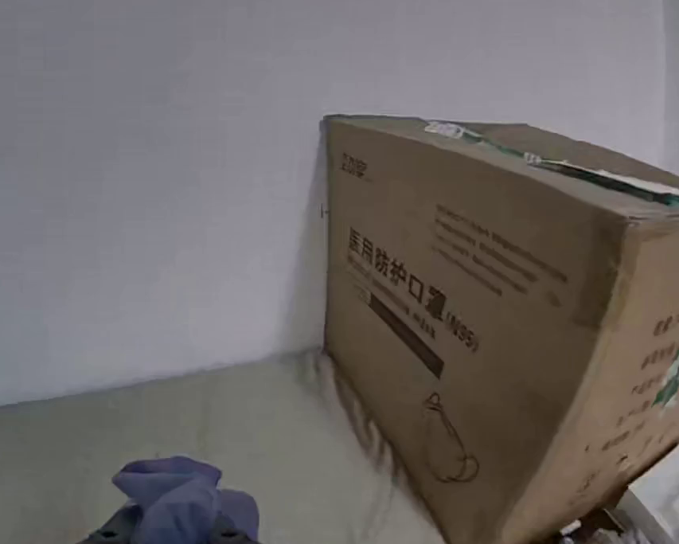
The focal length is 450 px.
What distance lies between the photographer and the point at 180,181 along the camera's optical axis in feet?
2.477

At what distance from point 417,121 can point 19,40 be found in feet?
2.372

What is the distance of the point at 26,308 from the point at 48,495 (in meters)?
0.358

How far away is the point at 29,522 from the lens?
0.487m

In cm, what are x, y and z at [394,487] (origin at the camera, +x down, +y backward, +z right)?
(33.0, -67.4, 10.6)

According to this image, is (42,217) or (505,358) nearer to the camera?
(505,358)

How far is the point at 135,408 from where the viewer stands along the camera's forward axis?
2.524ft

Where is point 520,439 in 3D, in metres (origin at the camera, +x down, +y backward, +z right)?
(0.178, -0.488, 0.220)

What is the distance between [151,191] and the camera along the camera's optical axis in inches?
28.95

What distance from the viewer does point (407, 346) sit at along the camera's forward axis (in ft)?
2.327

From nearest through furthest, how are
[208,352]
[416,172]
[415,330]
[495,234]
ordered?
[495,234] → [416,172] → [415,330] → [208,352]

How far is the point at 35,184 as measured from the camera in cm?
62.8

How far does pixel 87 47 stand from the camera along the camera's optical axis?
23.35 inches

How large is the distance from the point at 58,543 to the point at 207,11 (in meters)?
0.877

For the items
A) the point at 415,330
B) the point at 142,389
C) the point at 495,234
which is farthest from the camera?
the point at 142,389

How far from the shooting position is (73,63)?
591 millimetres

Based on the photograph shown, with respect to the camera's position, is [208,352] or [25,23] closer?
[25,23]

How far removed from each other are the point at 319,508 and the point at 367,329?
0.329 m

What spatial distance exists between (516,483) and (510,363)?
0.458ft

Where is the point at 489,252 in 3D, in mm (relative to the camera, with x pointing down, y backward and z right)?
(-25, -520, 175)

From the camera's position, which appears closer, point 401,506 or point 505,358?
point 505,358

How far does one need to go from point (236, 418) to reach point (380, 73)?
71.1 cm

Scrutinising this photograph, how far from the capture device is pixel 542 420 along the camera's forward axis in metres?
0.458
